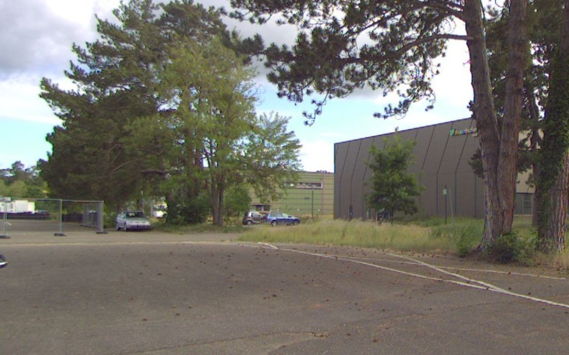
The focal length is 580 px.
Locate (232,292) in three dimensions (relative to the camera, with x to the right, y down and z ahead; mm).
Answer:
(-803, 1744, 9194)

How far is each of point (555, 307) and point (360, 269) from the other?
456cm

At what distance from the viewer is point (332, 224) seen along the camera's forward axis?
27.8 meters

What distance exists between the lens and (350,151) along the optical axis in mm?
73214

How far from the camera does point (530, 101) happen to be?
41202 mm

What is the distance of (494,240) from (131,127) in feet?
105

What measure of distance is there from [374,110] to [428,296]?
41.8 feet

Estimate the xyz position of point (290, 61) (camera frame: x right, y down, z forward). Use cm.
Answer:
(14, -237, 1246)

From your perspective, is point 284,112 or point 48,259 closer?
point 48,259

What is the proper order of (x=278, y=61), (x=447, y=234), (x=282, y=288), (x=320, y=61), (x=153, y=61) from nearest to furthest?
(x=282, y=288)
(x=320, y=61)
(x=278, y=61)
(x=447, y=234)
(x=153, y=61)

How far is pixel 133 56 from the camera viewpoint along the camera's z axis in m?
47.7

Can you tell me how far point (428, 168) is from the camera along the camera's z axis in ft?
196

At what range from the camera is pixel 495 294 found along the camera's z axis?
29.8 ft

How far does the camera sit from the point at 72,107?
4592 cm

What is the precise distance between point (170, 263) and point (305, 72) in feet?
15.8

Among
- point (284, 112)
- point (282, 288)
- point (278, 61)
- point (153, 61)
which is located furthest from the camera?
point (153, 61)

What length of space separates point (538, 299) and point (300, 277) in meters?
4.26

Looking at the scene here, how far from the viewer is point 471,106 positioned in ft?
50.5

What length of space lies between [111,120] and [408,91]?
1146 inches

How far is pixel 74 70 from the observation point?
159 ft

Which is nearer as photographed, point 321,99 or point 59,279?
point 59,279

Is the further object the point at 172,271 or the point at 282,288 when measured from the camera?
the point at 172,271

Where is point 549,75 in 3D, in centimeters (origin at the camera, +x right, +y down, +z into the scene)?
(700, -261, 1482)
